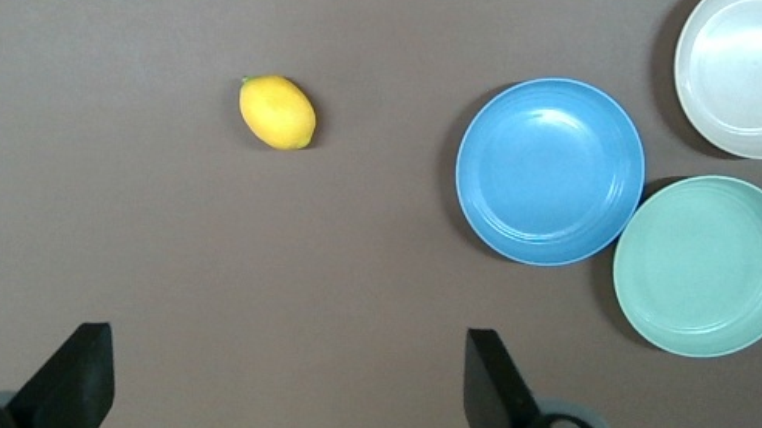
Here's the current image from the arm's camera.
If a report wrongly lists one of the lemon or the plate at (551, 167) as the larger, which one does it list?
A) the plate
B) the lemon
B)
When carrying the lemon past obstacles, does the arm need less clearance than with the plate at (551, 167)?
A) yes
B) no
A)
